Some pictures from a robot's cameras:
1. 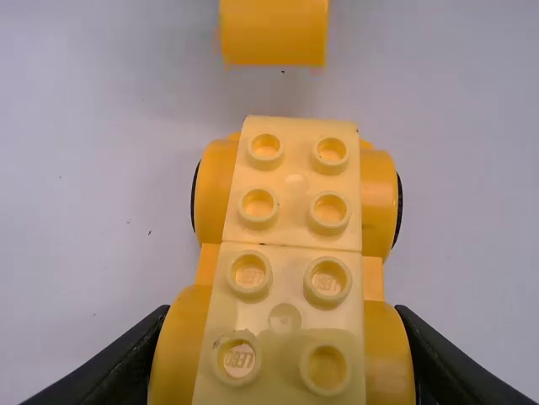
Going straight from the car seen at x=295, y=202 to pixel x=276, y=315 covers 26 mm.
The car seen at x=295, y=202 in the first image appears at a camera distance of 79 mm.
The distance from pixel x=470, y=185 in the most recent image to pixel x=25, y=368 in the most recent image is 162 mm.
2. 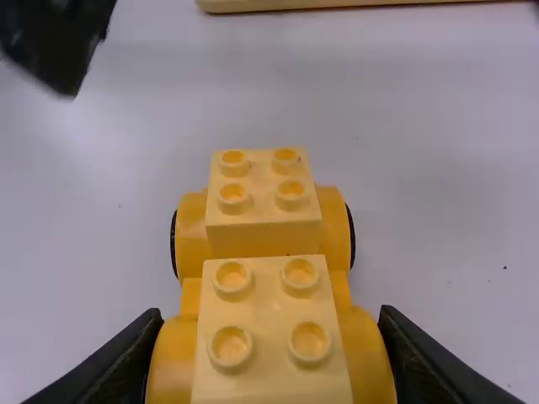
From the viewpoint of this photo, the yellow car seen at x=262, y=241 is 97 mm away.
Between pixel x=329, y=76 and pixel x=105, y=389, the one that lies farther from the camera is pixel x=329, y=76.
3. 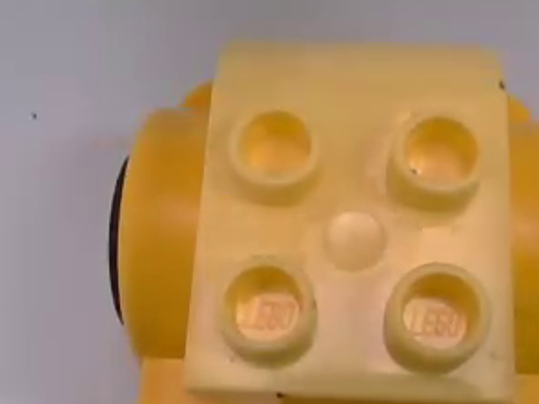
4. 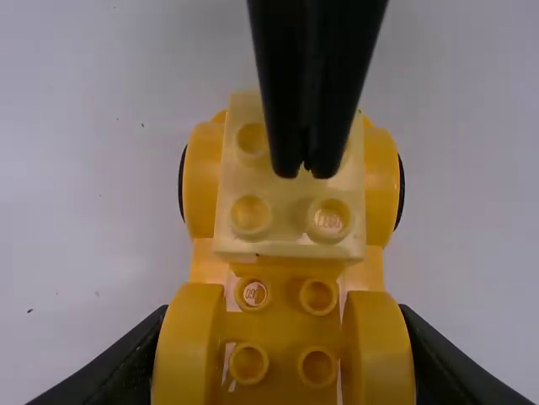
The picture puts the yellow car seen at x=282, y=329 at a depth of 79 mm.
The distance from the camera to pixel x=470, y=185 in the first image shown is 126 mm.
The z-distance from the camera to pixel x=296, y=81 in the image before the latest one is 81 mm.
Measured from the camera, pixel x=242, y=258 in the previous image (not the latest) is 73 mm away.
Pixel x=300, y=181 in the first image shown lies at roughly 82 mm from the camera.
